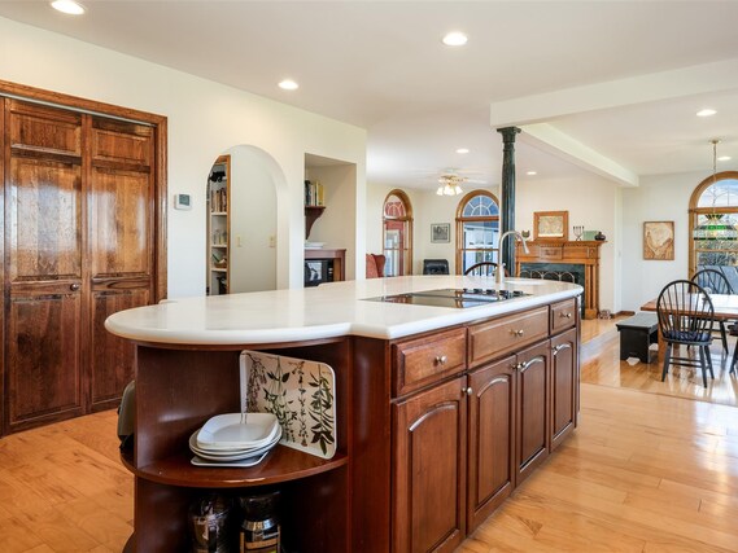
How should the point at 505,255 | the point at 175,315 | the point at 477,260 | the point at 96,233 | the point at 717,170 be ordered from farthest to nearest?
the point at 477,260 > the point at 717,170 > the point at 505,255 > the point at 96,233 > the point at 175,315

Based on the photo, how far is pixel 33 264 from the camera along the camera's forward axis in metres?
3.06

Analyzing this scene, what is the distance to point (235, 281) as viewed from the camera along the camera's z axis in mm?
5299

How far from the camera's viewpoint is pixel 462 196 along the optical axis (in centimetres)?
1018

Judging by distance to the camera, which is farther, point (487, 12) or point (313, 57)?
point (313, 57)

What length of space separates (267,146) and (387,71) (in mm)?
1309

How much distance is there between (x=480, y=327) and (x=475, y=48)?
2.23 meters

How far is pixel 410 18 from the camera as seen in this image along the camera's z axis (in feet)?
9.40

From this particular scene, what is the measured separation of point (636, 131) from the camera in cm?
520

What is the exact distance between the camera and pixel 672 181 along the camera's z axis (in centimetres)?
791

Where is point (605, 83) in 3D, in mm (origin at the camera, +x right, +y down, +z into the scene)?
(1846, -1511, 3855)

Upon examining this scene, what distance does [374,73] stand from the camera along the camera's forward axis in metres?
3.72

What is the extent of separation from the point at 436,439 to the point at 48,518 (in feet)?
5.40

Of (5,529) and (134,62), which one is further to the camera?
(134,62)

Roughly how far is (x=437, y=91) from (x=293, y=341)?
3337 millimetres

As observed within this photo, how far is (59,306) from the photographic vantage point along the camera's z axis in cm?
317

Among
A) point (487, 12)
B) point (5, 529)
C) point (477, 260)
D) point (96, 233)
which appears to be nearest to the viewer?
point (5, 529)

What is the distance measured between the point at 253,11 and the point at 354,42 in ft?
2.19

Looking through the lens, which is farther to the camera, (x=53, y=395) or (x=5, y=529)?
(x=53, y=395)

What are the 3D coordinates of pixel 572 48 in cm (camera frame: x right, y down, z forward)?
(132, -148, 321)

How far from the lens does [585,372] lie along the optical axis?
15.0ft

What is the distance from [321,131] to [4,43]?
2556 mm

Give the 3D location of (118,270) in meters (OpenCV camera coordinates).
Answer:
(-1.69, -0.04, 3.44)
